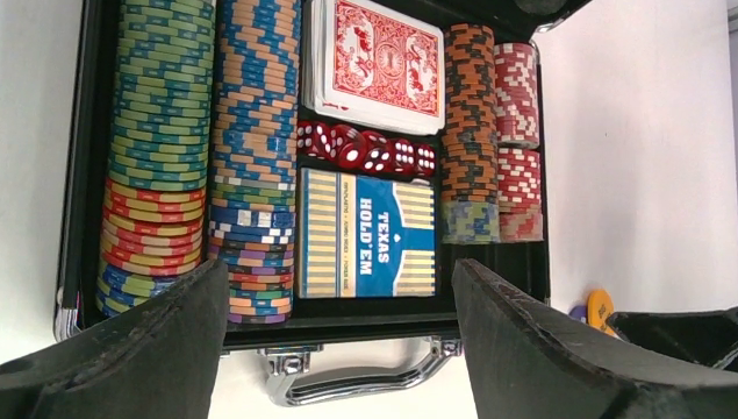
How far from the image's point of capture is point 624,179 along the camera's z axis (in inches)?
20.03

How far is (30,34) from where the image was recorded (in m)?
0.20

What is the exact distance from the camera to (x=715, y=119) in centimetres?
67.6

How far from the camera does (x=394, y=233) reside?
282 mm

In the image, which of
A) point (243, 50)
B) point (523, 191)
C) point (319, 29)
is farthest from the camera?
point (523, 191)

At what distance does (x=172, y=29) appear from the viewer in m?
0.20

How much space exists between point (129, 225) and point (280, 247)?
0.06 meters

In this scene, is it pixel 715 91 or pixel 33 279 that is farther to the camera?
pixel 715 91

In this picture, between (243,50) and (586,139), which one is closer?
(243,50)

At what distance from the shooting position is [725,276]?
643 millimetres

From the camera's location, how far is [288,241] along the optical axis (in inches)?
8.80

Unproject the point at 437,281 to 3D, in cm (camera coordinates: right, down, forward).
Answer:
(4.0, 4.3, 30.0)

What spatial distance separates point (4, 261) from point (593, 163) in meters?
0.46

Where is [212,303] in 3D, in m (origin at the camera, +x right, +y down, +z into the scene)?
(-0.041, 0.024, 0.128)

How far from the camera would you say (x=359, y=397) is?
0.29m

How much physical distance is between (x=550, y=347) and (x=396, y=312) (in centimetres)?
19.6

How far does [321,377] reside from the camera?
0.28 m

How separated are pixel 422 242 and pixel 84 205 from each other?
17.8 cm

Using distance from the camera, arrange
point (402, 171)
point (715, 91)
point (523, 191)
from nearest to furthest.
1. point (402, 171)
2. point (523, 191)
3. point (715, 91)

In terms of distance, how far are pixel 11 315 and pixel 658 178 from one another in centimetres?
58.9

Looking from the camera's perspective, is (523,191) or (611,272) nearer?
(523,191)

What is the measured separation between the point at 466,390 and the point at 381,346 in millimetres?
82

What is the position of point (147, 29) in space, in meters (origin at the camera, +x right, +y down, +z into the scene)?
(-0.090, -0.073, 0.197)
